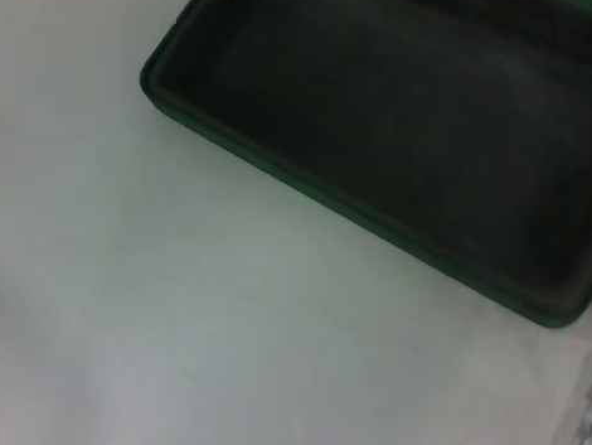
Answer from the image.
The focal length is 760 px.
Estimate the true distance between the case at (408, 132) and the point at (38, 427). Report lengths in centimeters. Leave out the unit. 15.7
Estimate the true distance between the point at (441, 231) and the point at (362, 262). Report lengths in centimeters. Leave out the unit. 2.8
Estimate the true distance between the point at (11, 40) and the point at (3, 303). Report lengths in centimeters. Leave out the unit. 10.9
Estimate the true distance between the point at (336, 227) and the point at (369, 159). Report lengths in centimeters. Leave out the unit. 2.5
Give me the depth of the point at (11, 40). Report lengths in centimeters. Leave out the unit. 30.8
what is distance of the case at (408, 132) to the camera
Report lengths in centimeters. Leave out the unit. 24.8
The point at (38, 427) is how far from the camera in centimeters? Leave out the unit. 25.3
